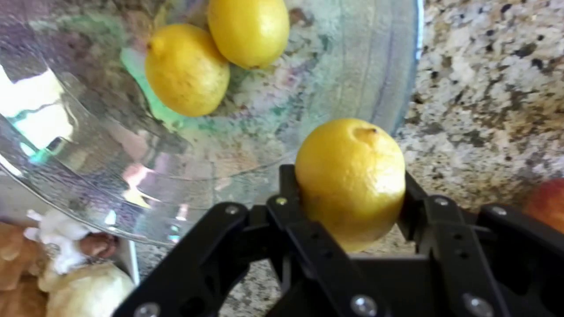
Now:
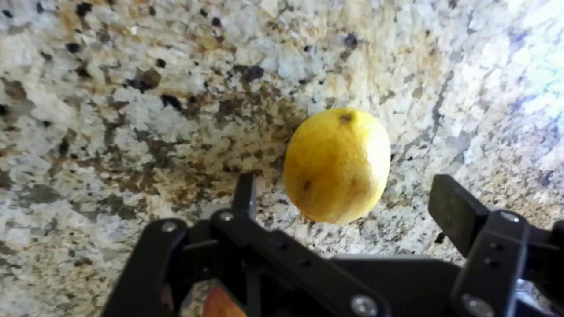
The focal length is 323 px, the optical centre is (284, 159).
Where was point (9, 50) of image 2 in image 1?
[453, 38]
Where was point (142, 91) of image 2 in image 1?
[521, 57]
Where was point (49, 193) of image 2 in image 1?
[437, 127]
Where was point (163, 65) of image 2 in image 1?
[541, 39]
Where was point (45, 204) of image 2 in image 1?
[432, 135]
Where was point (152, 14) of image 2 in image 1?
[547, 5]
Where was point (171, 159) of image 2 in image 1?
[522, 104]
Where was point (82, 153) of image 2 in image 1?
[468, 101]
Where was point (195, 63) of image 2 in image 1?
[562, 36]
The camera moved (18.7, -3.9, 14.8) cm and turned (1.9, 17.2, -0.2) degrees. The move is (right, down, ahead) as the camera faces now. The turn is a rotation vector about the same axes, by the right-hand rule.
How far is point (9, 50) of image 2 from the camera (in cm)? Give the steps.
Match in image 1: (453, 38)
Lens distortion: small
Without the rotation = (453, 38) rotated by (-1.9, -17.2, 0.2) degrees = (343, 62)
Shift in x = 343 - 9 = 334 px
Pixels from centre = 343 - 284 = 59 px
Depth = (focal length · move right - pixels from centre · move ahead) / shift = (323 · 18.7 - 59 · 14.8) / 334 = (6040.1 - 873.2) / 334 = 5166.9 / 334 = 15.5 cm
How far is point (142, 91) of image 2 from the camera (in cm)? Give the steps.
Match in image 1: (521, 57)
Lens distortion: small
Without the rotation = (521, 57) rotated by (-1.9, -17.2, 0.2) degrees = (395, 83)
Shift in x = 395 - 142 = 253 px
Pixels from centre = 395 - 284 = 111 px
Depth = (focal length · move right - pixels from centre · move ahead) / shift = (323 · 18.7 - 111 · 14.8) / 253 = (6040.1 - 1642.8) / 253 = 4397.3 / 253 = 17.4 cm
